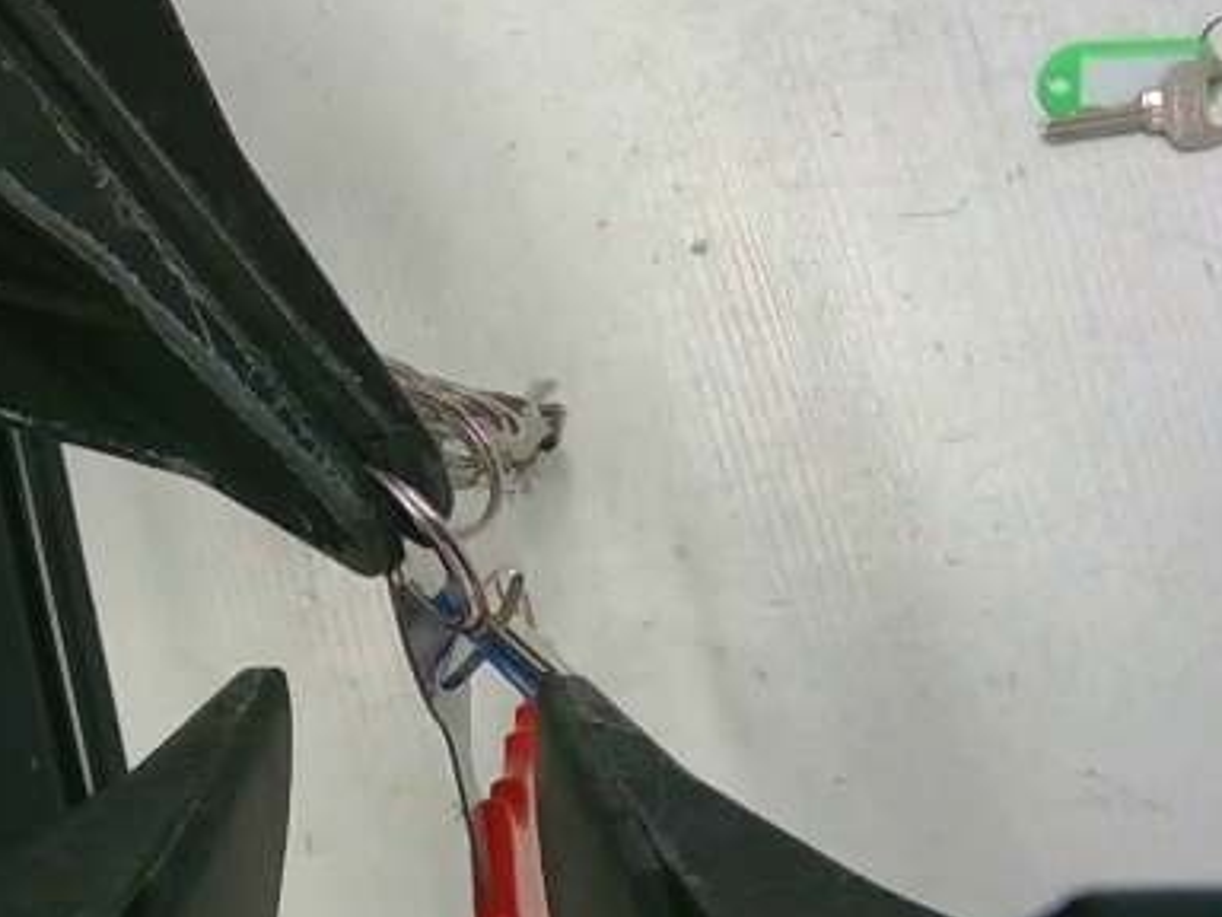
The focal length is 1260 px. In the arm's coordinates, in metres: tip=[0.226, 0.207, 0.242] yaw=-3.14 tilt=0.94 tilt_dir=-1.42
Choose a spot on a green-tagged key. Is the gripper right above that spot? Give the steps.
Green-tagged key: at (1093, 74)
Where the gripper would land: (582, 648)
Offset right in the image ≈ 0.150 m
Offset up in the image ≈ 0.169 m
Image right, in the arm's axes = (cos(yaw), sin(yaw)) = (cos(-3.14), sin(-3.14)) = (-1.000, -0.002)
Image up, in the arm's axes = (-sin(yaw), cos(yaw)) = (0.002, -1.000)
Move = offset right · image right + offset up · image up = 0.150 · (-1.000, -0.002) + 0.169 · (0.002, -1.000) = (-0.150, -0.169) m
Goal = tip + move = (0.226, 0.207) + (-0.150, -0.169) = (0.076, 0.038) m
Distance to move = √((-0.150)² + (-0.169)²) = 0.226 m
Lined up (within 0.02 m)? 0.226 ≥ 0.02, so no
